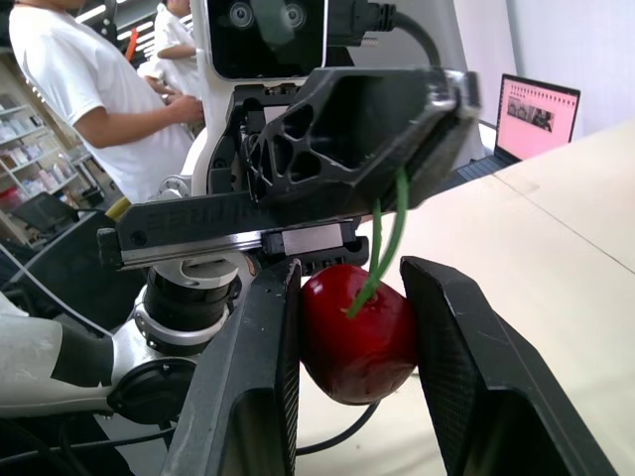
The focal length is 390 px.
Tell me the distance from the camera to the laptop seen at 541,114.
84.5 cm

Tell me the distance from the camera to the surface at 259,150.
9.5 cm

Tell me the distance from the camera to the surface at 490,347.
6.2 cm

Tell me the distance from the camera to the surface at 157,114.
107.3 cm

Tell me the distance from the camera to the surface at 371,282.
8.2 cm

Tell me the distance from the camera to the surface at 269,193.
9.3 cm

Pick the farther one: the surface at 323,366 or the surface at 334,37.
The surface at 334,37

